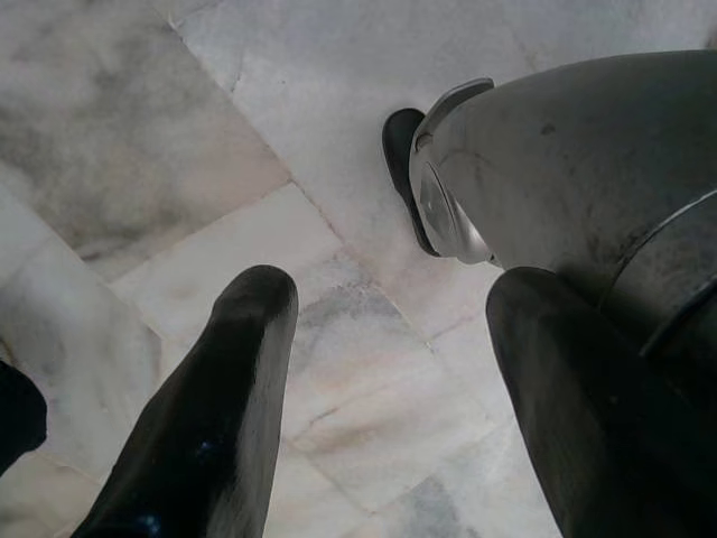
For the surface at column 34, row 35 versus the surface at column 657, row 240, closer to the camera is the surface at column 657, row 240.
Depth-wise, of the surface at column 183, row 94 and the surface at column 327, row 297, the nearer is the surface at column 183, row 94.
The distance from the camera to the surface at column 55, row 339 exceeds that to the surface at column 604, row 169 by 55.9 centimetres.
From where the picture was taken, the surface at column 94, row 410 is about 68.7 centimetres away.
